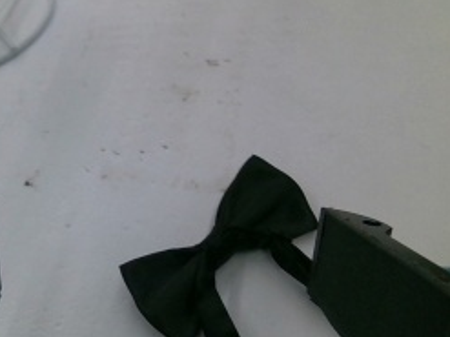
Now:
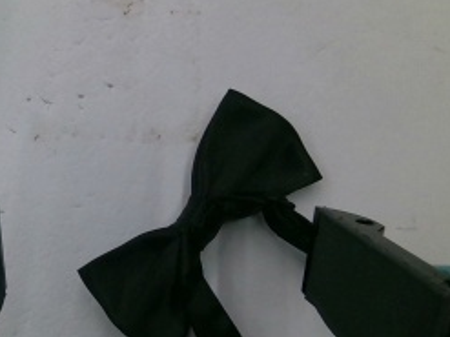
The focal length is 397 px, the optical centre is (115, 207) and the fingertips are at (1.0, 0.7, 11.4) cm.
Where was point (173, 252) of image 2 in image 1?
[193, 264]
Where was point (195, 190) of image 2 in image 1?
[218, 222]
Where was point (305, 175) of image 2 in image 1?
[306, 224]
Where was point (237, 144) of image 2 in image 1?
[254, 194]
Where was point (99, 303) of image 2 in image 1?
[131, 294]
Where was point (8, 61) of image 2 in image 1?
[93, 123]
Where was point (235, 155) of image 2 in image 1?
[251, 201]
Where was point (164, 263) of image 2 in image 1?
[186, 273]
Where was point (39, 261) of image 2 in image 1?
[89, 264]
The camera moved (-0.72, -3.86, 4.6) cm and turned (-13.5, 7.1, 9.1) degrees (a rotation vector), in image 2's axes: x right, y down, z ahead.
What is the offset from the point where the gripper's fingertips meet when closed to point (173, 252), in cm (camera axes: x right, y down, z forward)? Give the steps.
In image 1: (193, 264)
Lens distortion: small
With the camera's turn undone = (193, 264) rotated by (13.5, -7.1, -9.1) degrees = (143, 161)
Parallax in y = 161 - 252 = -91 px
Pixels from centre = 161 - 207 = -46 px
Depth = (focal length · move down - pixels from centre · move ahead) / parallax = (397 · (-3.86) - (-46) · 4.6) / (-91) = (-1532.42 - (-211.6)) / (-91) = -1320.82 / (-91) = 14.5 cm
Right of the camera = (x - centre x) · depth / focal length = (173 - 115) · 14.5 / 397 = 2.1 cm
Down from the camera = (y - centre y) · depth / focal length = (252 - 207) · 14.5 / 397 = 1.6 cm
Offset = (right, down, depth) - fingertips = (2.1, 1.6, 14.5) - (1.0, 0.7, 11.4) = (1.1, 0.9, 3.1) cm
Between the fingers? no
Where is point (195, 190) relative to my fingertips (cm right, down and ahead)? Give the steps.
In image 1: (218, 222)
Lens distortion: small
With the camera's turn undone = (218, 222) rotated by (13.5, -7.1, -9.1) degrees = (162, 116)
Parallax in y = 116 - 190 = -74 px
Pixels from centre = 116 - 207 = -91 px
Depth = (focal length · move down - pixels from centre · move ahead) / parallax = (397 · (-3.86) - (-91) · 4.6) / (-74) = (-1532.42 - (-418.6)) / (-74) = -1113.82 / (-74) = 15.1 cm
Right of the camera = (x - centre x) · depth / focal length = (195 - 115) · 15.1 / 397 = 3.0 cm
Down from the camera = (y - centre y) · depth / focal length = (190 - 207) · 15.1 / 397 = -0.6 cm
Offset = (right, down, depth) - fingertips = (3.0, -0.6, 15.1) - (1.0, 0.7, 11.4) = (2.0, -1.3, 3.7) cm
Between the fingers? no
